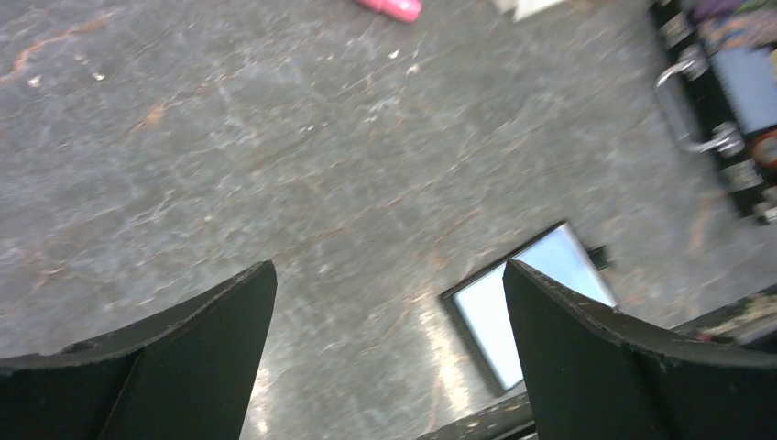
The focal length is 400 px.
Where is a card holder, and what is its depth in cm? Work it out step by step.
Location: (697, 100)
Opposite edges: (672, 130), (752, 95)
Size in pixels = sqrt((752 - 672)^2 + (130 - 95)^2) = 87 px
Actual size ≈ 9.6 cm
Depth = focal length * actual size / size in pixels = 400 * 9.6 / 87 = 44.1 cm
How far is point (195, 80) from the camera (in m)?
0.358
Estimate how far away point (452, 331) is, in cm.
35.8
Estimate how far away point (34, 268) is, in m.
0.304
